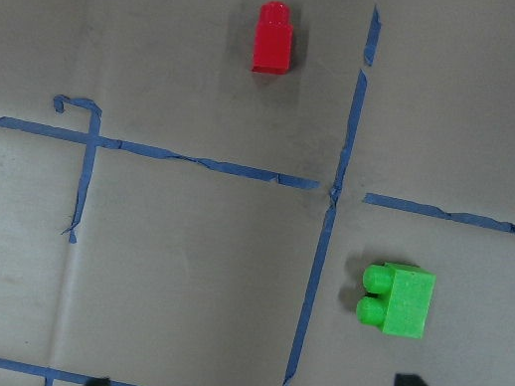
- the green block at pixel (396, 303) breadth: 6 cm.
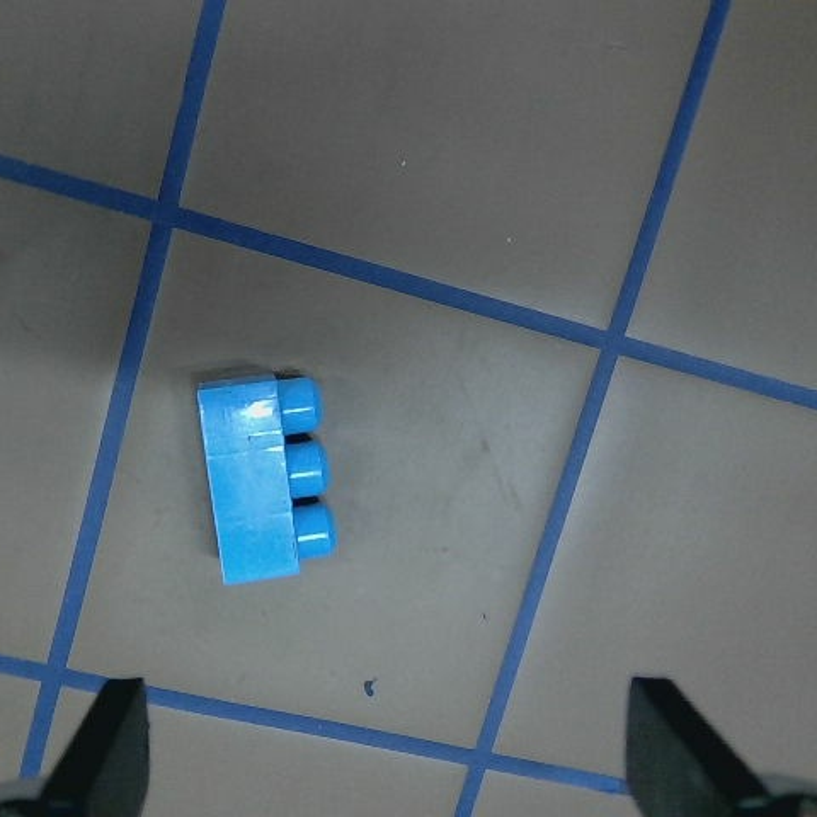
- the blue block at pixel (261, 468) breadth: 6 cm.
